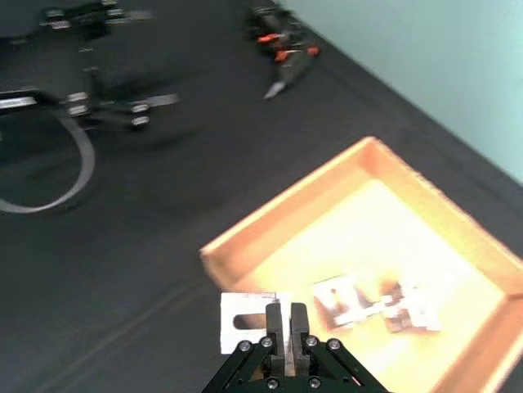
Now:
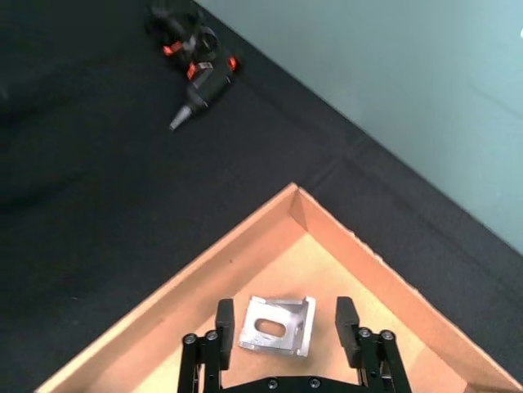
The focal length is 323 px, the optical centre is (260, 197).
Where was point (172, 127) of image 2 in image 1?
[269, 96]
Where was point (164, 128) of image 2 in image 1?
[259, 98]
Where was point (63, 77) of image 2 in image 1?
[181, 58]
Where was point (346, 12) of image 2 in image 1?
[400, 14]
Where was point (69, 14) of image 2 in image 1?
[181, 11]
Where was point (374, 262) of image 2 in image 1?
[431, 196]
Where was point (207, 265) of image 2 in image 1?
[306, 189]
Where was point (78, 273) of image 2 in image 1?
[206, 194]
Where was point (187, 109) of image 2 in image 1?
[281, 83]
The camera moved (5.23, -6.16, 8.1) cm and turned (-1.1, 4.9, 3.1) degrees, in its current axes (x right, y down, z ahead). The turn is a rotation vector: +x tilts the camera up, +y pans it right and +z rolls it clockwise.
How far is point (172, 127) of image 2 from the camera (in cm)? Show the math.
In image 1: (269, 96)
Lens distortion: small
With the camera's turn undone = (269, 96) rotated by (1.1, -4.9, -3.1) degrees = (236, 89)
Parallax in x = 236 − 172 = 64 px
Pixels from centre = 236 − 260 = -24 px
Depth = (focal length × move right − pixels from centre × move ahead) ÷ parallax = (323 × 5.23 − (-24) × 8.1) ÷ 64 = (1689.29 − (-194.4)) ÷ 64 = 1883.69 ÷ 64 = 29.4 cm
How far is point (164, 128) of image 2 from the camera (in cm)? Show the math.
In image 1: (259, 98)
Lens distortion: small
With the camera's turn undone = (259, 98) rotated by (1.1, -4.9, -3.1) degrees = (226, 92)
Parallax in x = 226 − 164 = 62 px
Pixels from centre = 226 − 260 = -34 px
Depth = (focal length × move right − pixels from centre × move ahead) ÷ parallax = (323 × 5.23 − (-34) × 8.1) ÷ 62 = (1689.29 − (-275.4)) ÷ 62 = 1964.69 ÷ 62 = 31.7 cm
